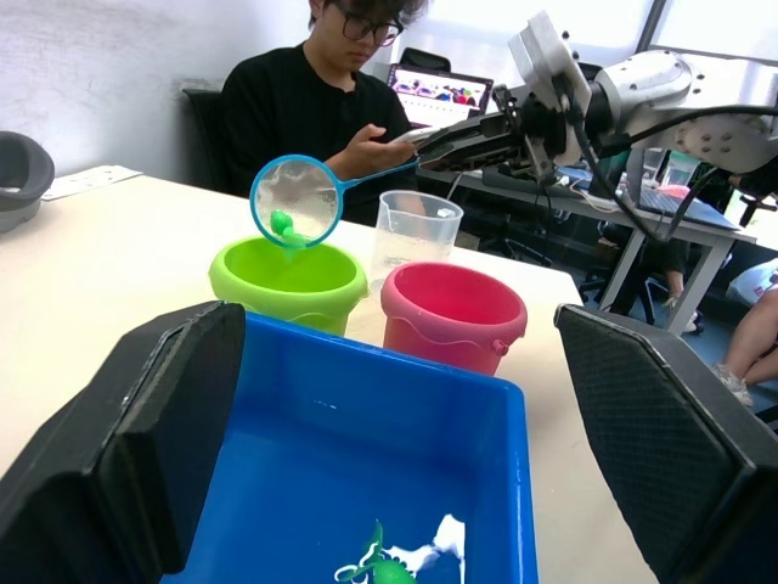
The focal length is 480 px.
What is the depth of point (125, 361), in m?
0.06
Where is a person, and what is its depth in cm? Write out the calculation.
Location: (330, 102)
Opposite edges: (220, 97), (398, 97)
Apparent size = 398 - 220 = 178 px
Actual size ≈ 40.3 cm
Distance = focal length · actual size / apparent size = 480 · 40.3 / 178 = 108.7 cm
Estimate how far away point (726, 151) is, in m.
0.34
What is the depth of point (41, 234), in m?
0.54
